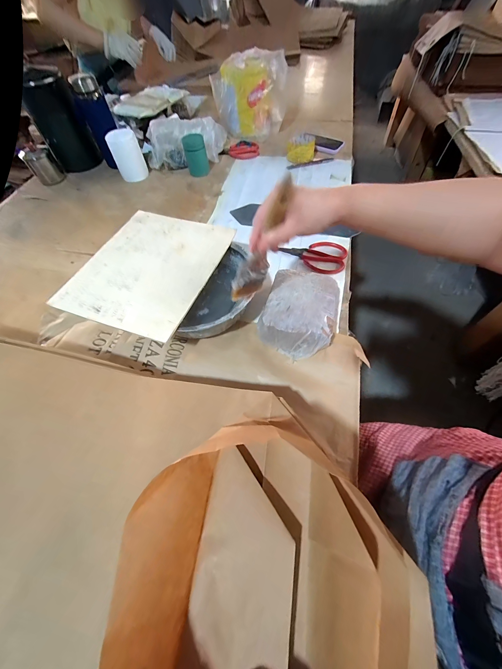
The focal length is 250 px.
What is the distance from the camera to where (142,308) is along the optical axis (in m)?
0.414

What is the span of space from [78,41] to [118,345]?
1543 millimetres

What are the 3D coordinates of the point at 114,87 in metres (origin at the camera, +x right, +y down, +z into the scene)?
(-0.705, -1.278, 1.313)

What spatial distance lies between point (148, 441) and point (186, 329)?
0.164 metres

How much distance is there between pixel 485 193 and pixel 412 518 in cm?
36.6

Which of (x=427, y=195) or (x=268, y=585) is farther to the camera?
(x=427, y=195)

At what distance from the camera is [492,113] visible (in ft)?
3.940

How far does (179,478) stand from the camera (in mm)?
224

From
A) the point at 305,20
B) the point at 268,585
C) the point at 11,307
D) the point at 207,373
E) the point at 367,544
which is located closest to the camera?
the point at 367,544

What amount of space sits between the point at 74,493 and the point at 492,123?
1.902 m

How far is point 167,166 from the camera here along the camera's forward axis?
808 millimetres

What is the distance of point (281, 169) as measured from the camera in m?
0.776

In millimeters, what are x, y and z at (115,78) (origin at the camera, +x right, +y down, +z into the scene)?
(-681, -1287, 1274)

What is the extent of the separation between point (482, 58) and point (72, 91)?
71.28 inches

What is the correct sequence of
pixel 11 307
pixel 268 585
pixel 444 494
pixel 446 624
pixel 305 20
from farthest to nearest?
pixel 305 20 > pixel 11 307 > pixel 444 494 > pixel 446 624 > pixel 268 585

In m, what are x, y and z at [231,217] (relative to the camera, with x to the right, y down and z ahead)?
(-0.052, -0.308, 0.668)

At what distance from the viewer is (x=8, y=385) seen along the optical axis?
1.010 feet

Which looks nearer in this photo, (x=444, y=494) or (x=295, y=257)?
(x=444, y=494)

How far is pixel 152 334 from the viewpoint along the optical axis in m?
0.383

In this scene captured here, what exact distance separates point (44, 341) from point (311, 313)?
0.501m

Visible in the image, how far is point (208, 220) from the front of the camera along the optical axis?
666 mm

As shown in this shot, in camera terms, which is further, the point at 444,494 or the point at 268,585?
the point at 444,494

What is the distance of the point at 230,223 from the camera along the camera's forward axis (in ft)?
2.149
